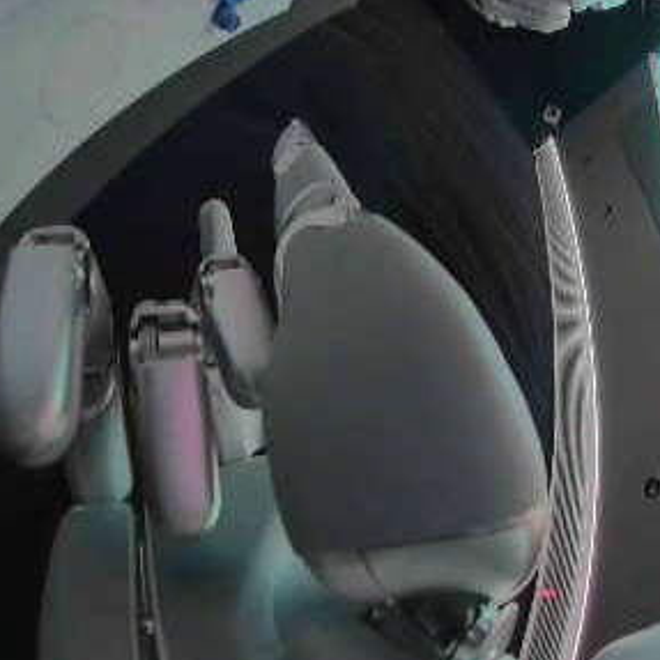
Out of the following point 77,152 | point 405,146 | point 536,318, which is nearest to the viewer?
point 77,152

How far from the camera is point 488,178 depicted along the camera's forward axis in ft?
4.47

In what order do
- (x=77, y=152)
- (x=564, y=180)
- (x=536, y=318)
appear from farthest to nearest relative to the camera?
(x=564, y=180), (x=536, y=318), (x=77, y=152)

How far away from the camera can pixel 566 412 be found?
1188 millimetres

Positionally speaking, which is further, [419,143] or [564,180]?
[564,180]

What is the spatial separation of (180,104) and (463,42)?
8.849 ft

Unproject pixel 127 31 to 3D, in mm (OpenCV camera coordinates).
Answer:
(-129, -150, 130)

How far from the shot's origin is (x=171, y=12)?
0.502 feet

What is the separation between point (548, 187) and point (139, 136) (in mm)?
2607

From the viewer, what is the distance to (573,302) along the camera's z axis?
4.610 ft

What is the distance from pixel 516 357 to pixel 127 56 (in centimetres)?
128.2

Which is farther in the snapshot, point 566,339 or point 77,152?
point 566,339

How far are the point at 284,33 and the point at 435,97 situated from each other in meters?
1.20

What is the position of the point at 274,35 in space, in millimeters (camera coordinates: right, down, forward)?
(-76, -342, 359)

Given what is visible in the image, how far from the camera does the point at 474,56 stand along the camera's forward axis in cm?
199.2

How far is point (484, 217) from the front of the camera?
3.939ft

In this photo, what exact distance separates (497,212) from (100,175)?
1.52 meters

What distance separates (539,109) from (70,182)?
3.13m

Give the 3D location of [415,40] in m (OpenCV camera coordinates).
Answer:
(0.516, -1.282, 1.391)

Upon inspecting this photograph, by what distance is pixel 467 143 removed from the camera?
4.371 feet

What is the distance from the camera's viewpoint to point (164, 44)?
17.3cm

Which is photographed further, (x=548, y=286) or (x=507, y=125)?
(x=507, y=125)

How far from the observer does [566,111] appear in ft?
6.55
